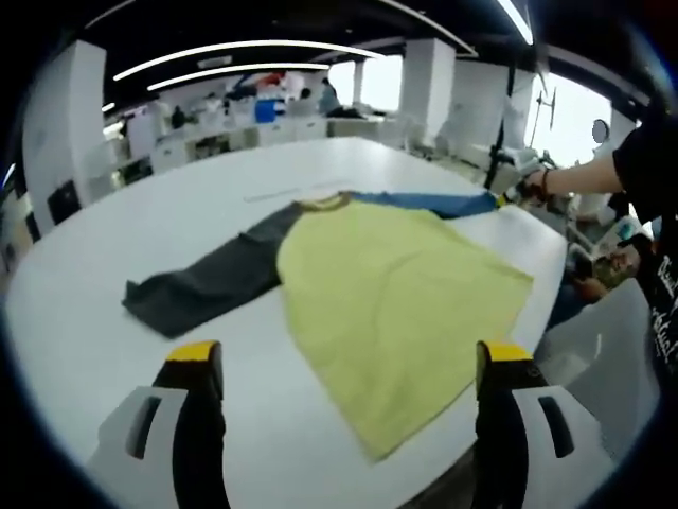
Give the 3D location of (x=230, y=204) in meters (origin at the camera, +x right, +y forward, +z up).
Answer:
(-0.271, 0.463, 0.105)

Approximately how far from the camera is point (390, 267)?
0.319 m

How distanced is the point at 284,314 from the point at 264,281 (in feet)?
0.198

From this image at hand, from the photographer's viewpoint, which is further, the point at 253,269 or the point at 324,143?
the point at 324,143

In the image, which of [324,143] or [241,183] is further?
[324,143]

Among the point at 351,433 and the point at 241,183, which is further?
the point at 241,183

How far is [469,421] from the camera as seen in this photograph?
0.478 ft

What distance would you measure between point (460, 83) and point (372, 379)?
220.52 inches

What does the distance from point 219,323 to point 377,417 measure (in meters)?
0.199

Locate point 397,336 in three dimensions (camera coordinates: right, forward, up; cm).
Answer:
(5.5, 23.0, -9.5)

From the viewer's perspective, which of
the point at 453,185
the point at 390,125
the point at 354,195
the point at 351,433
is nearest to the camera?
the point at 351,433

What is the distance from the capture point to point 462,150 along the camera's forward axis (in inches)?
164.61

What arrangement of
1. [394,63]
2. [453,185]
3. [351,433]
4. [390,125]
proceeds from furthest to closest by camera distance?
[394,63]
[390,125]
[453,185]
[351,433]

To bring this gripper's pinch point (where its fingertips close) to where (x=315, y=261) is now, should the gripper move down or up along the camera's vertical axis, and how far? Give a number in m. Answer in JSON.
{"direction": "up", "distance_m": 0.034}

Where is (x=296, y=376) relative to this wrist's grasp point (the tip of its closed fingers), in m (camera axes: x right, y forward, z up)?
(-0.047, 0.063, -0.072)

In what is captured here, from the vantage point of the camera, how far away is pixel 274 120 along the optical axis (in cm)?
211.3

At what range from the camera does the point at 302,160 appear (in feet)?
2.465

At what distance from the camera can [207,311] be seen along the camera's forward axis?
0.757ft

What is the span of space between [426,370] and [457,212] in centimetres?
40.4

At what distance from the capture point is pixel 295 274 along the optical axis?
294mm

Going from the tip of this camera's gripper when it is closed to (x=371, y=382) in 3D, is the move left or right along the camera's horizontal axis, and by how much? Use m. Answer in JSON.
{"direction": "right", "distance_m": 0.025}

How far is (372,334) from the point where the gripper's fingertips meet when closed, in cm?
11.9

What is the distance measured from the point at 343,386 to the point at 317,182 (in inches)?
19.69

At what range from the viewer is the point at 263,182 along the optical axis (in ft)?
1.860

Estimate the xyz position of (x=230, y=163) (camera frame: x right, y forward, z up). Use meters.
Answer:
(-0.446, 0.730, 0.325)

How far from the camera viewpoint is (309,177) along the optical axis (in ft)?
1.993

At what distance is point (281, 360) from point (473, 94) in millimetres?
5436
